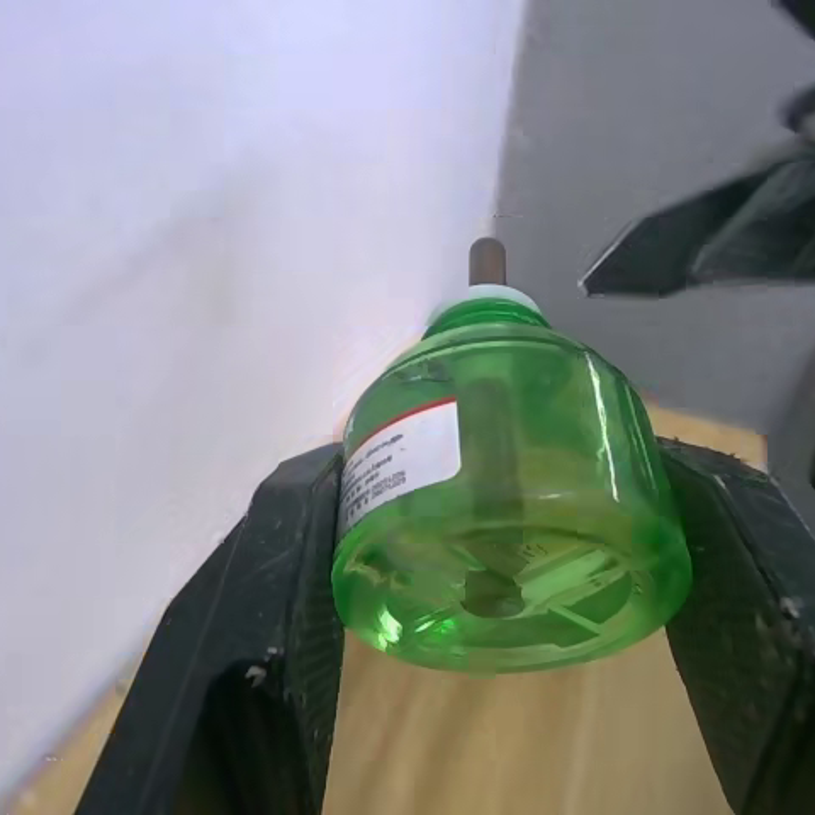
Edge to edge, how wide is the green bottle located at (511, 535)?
4.0 cm
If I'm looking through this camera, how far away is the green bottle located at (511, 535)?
6.9 cm
